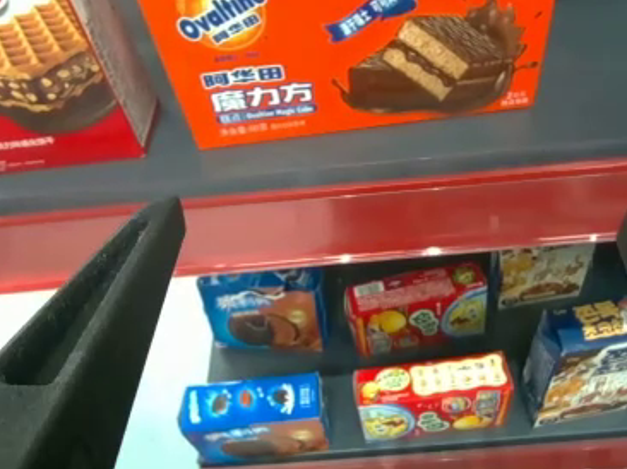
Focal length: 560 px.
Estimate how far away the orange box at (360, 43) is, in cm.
21.2
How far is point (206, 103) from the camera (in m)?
0.226
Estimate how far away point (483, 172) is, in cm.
22.7
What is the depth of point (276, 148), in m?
0.235
